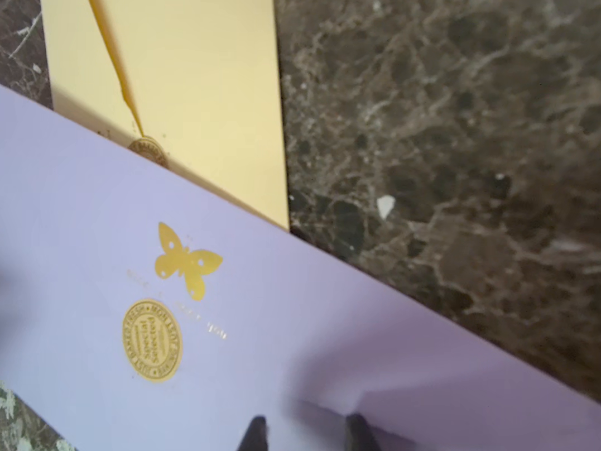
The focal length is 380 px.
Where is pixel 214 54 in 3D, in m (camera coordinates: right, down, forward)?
(-0.026, -0.047, 0.112)

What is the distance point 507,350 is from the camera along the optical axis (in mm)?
78

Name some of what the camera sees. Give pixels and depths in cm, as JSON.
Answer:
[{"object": "gold butterfly", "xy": [186, 260], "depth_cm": 11.8}, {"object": "gold seal", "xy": [153, 341], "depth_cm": 12.6}]

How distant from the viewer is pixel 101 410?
0.466ft

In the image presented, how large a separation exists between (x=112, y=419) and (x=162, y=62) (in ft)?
0.395

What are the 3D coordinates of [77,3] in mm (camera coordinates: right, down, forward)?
(-85, -79, 143)

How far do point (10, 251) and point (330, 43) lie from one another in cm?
15.8

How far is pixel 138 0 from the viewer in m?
0.126

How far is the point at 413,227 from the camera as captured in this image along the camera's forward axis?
3.39 inches

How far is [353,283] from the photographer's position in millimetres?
93

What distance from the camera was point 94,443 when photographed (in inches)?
5.74

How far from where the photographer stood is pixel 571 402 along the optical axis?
7.3 cm

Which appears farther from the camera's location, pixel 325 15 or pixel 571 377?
pixel 325 15

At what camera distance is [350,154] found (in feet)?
0.304

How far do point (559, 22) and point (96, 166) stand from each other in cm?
13.9

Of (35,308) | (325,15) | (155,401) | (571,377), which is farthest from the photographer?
(35,308)

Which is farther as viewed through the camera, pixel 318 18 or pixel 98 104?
pixel 98 104

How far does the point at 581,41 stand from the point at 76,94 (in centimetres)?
16.2
